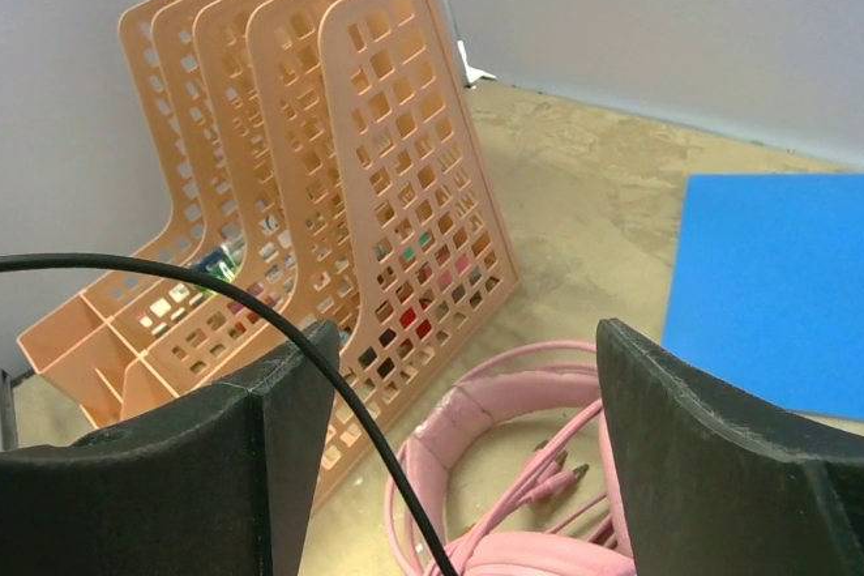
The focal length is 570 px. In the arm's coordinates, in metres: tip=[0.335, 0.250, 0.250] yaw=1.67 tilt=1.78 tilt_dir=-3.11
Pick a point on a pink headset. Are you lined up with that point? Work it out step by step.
Pink headset: pixel (491, 399)
Going straight down, the gripper lands at: (563, 555)
Gap right in the picture ~ -0.043 m
Gap up in the picture ~ 0.135 m
Picture right, in the arm's axes = (cos(yaw), sin(yaw)) = (cos(1.67), sin(1.67)) = (-0.099, 0.995)
Picture up, in the arm's axes = (-sin(yaw), cos(yaw)) = (-0.995, -0.099)
Move = gap right * picture right + gap up * picture up = -0.043 * (-0.099, 0.995) + 0.135 * (-0.995, -0.099) = (-0.130, -0.056) m
Goal = tip + move = (0.335, 0.250) + (-0.130, -0.056) = (0.205, 0.194) m
Distance to move = sqrt((-0.130)**2 + (-0.056)**2) = 0.142 m
Lined up (within 0.02 m)? 0.142 >= 0.02, so no
